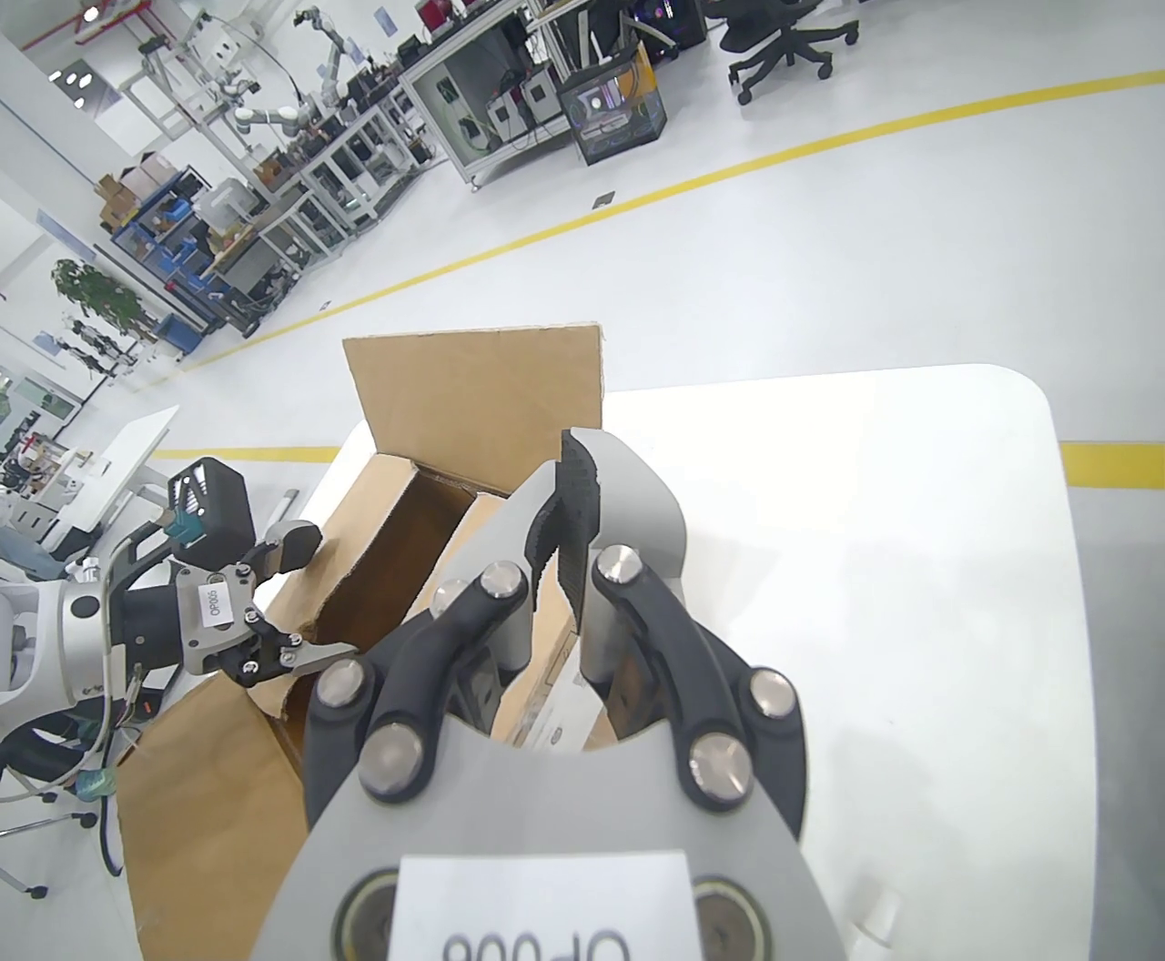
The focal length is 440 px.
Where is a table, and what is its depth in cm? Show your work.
Position in the image: (866, 546)
Edge pixels: (833, 374), (877, 879)
Span in the image = sqrt((877 - 833)^2 + (879 - 374)^2) = 507 px
Physical span: about 39.3 cm
Distance from the camera = focal length * physical span / span in the image = 440 * 39.3 / 507 = 34.1 cm
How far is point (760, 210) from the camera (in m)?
1.64
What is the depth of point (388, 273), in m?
3.24
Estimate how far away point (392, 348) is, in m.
0.36
